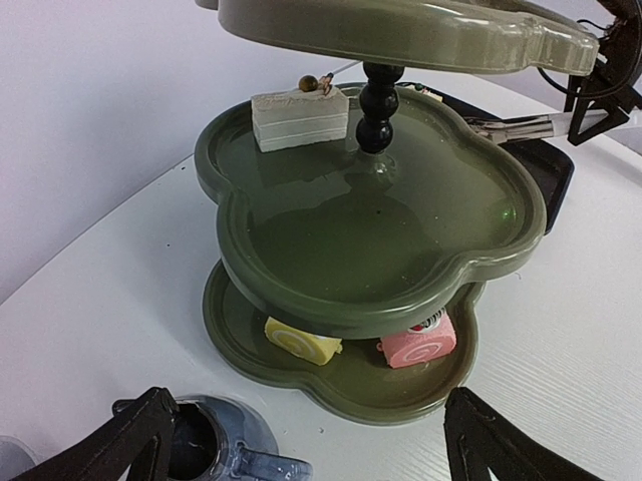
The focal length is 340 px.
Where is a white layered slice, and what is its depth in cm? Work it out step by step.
Location: (299, 112)
Endpoints: (253, 125), (348, 112)
Size in pixels = sqrt((348 - 253)^2 + (125 - 112)^2) = 96 px
True size: about 7.0 cm
Distance from the camera = focal length * true size / size in pixels = 340 * 7.0 / 96 = 24.8 cm
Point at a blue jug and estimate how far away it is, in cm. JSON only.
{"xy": [216, 451], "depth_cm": 16.2}
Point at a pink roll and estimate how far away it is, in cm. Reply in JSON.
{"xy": [416, 341], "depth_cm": 23.3}
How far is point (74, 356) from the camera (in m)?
0.273
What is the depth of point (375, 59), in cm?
7.8
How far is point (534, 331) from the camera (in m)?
0.274
